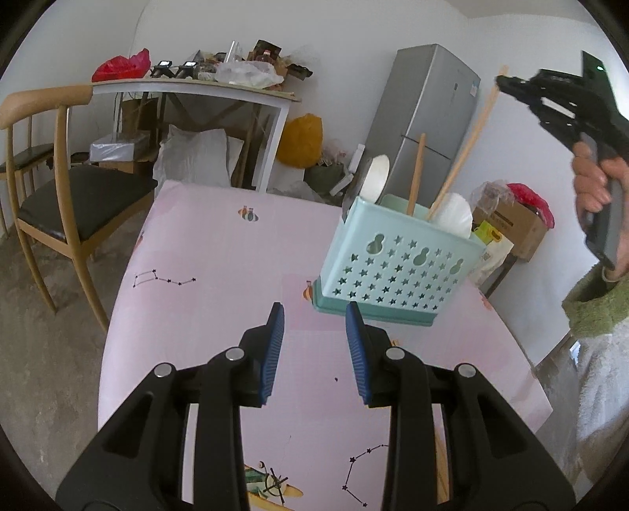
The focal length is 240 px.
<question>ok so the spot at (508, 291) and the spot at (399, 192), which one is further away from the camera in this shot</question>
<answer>spot at (399, 192)</answer>
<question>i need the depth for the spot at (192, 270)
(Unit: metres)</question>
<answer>0.27</answer>
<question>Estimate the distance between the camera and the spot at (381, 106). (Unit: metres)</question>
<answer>1.91</answer>
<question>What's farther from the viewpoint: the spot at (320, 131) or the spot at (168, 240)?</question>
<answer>spot at (320, 131)</answer>
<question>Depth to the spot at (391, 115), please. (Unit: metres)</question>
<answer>1.76</answer>
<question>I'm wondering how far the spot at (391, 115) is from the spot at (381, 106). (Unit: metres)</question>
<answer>0.24</answer>
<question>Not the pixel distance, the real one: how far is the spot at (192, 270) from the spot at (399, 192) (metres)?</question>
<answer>1.89</answer>
